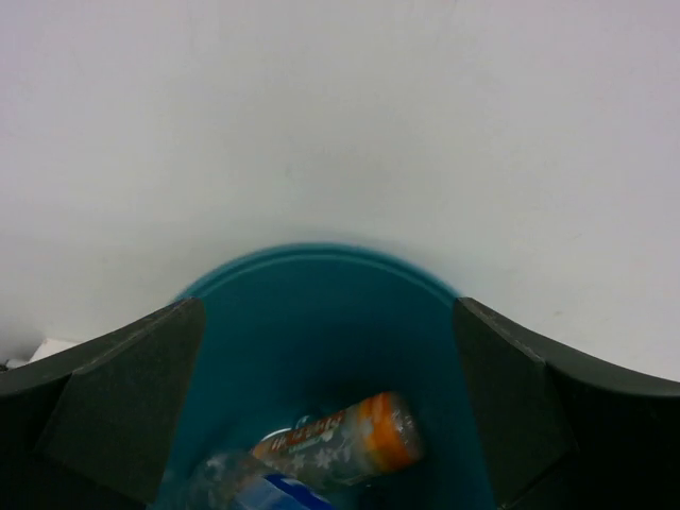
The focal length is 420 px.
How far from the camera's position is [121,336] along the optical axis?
0.106 metres

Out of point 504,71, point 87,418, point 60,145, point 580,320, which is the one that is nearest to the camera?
point 87,418

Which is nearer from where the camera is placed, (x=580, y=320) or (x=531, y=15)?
(x=531, y=15)

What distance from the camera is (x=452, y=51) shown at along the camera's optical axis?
22.9 centimetres

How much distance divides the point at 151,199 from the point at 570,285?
348mm

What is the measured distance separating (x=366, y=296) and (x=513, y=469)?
0.238 meters

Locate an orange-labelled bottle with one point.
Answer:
(340, 436)

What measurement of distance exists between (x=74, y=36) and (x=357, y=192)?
20.0 centimetres

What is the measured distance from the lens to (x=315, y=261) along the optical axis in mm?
311

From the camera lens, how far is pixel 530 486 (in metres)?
0.088

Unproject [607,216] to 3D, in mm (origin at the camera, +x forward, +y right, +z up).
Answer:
(292, 188, 32)

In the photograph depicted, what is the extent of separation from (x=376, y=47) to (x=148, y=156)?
180mm

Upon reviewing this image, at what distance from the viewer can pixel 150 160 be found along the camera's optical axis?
30.2 centimetres

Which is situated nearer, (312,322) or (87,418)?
(87,418)

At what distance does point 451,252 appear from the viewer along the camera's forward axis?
332mm

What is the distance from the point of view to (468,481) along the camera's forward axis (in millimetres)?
295

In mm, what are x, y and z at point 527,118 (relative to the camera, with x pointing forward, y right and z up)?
(251, 112, 87)

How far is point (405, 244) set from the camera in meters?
0.331
